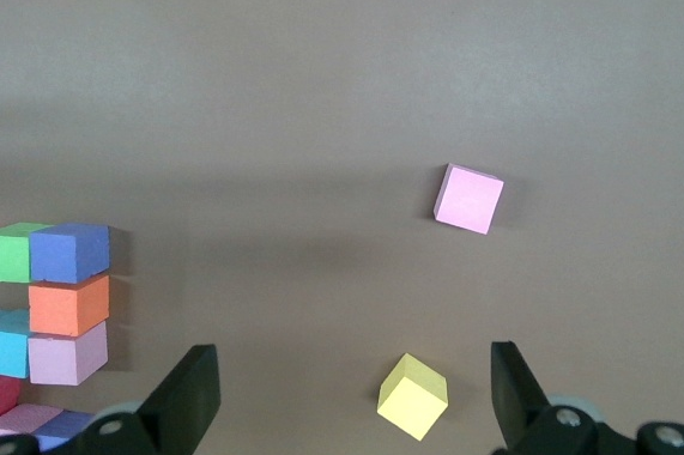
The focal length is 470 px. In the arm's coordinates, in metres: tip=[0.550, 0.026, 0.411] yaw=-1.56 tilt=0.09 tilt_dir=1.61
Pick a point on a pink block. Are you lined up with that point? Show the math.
Pink block: at (470, 192)
Spot straight below the gripper: (403, 190)
Error right in the image ~ 0.075 m
Error up in the image ~ 0.005 m
Image right, in the arm's axes = (cos(yaw), sin(yaw)) = (cos(-1.56), sin(-1.56)) = (0.011, -1.000)
Image up, in the arm's axes = (-sin(yaw), cos(yaw)) = (1.000, 0.011)
Move = error right * image right + error up * image up = 0.075 * (0.011, -1.000) + 0.005 * (1.000, 0.011) = (0.006, -0.075) m
Goal = tip + move = (0.550, 0.026) + (0.006, -0.075) = (0.556, -0.049) m
Length of the move = sqrt(0.006**2 + (-0.075)**2) = 0.075 m
Lined up (within 0.02 m)? 0.075 >= 0.02, so no
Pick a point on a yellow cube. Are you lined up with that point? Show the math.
Yellow cube: at (413, 392)
Spot straight below the gripper: (403, 190)
Error right in the image ~ 0.011 m
Error up in the image ~ -0.234 m
Image right, in the arm's axes = (cos(yaw), sin(yaw)) = (cos(-1.56), sin(-1.56)) = (0.011, -1.000)
Image up, in the arm's axes = (-sin(yaw), cos(yaw)) = (1.000, 0.011)
Move = error right * image right + error up * image up = 0.011 * (0.011, -1.000) + (-0.234) * (1.000, 0.011) = (-0.234, -0.014) m
Goal = tip + move = (0.550, 0.026) + (-0.234, -0.014) = (0.316, 0.012) m
Length of the move = sqrt((-0.234)**2 + (-0.014)**2) = 0.234 m
Lined up (within 0.02 m)? 0.234 >= 0.02, so no
